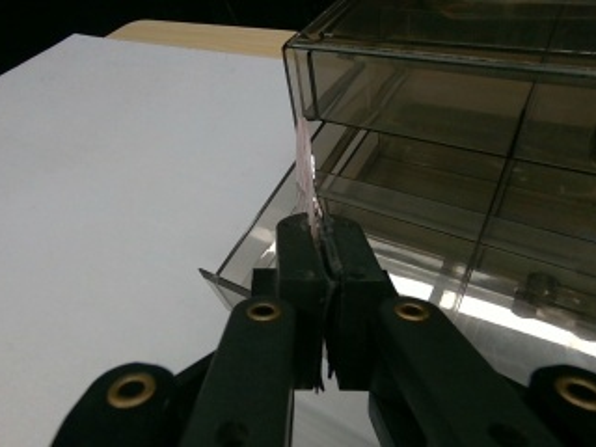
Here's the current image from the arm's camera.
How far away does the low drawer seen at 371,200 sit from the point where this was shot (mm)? 179 millimeters.
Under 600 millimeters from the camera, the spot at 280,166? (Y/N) Y.
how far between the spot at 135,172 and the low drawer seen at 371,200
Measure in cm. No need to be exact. 18 centimeters.
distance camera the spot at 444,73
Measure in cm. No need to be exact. 13 centimeters.
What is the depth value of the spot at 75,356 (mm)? 188 millimeters.
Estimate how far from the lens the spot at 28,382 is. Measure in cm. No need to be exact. 18 centimeters.
